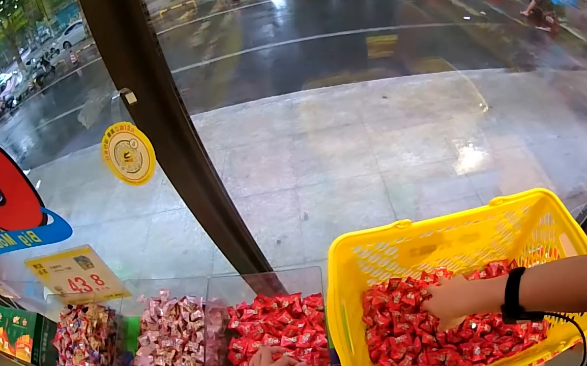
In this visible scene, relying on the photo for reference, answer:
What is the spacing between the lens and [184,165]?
51.6 cm

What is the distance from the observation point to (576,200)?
164.6cm

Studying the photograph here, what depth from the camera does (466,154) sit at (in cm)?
215.9

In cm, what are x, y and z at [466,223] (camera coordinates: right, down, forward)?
(32.1, 7.8, 51.6)

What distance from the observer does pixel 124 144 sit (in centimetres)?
36.2

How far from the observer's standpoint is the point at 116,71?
36.3cm

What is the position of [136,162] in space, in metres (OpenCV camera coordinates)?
(-0.209, -0.024, 0.374)

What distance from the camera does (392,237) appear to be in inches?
20.73

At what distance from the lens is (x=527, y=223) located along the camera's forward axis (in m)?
0.525

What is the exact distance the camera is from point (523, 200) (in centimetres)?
47.1

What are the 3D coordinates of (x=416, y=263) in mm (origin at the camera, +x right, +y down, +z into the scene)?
(249, 168, 592)

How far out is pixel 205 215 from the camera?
605 millimetres
